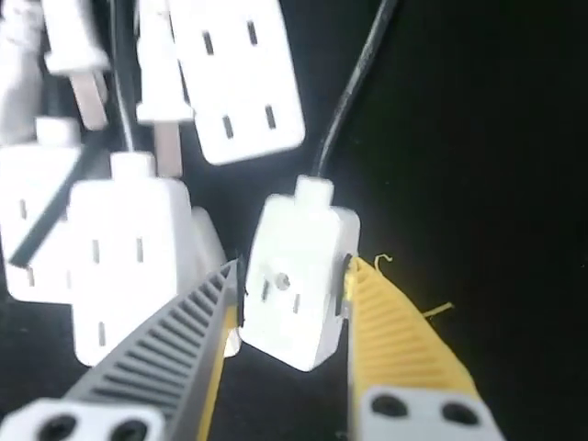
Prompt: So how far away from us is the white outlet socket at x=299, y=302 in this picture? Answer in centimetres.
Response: Somewhere near 14 centimetres.

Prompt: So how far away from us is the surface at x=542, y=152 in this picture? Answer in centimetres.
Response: Somewhere near 14 centimetres.

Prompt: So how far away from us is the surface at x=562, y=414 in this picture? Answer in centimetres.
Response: Somewhere near 17 centimetres.

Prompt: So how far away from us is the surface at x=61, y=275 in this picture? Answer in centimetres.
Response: Somewhere near 13 centimetres.

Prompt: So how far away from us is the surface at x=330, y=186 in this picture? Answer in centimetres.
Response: Somewhere near 13 centimetres.

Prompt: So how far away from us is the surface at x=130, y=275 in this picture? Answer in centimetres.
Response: Somewhere near 12 centimetres.

